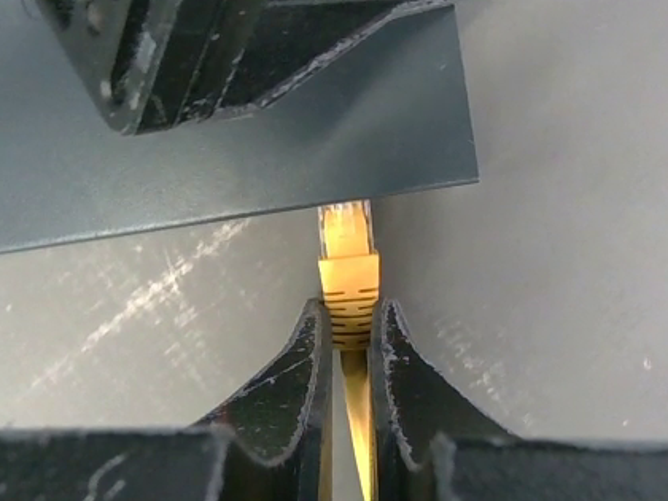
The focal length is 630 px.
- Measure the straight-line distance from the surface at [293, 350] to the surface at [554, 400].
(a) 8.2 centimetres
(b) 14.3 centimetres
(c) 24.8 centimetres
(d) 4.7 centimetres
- (a) 8.2 centimetres
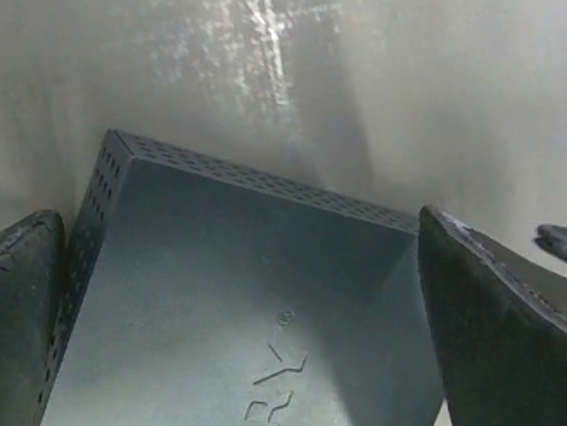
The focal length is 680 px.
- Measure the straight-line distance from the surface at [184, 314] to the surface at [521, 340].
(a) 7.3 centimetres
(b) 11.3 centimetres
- (a) 7.3 centimetres
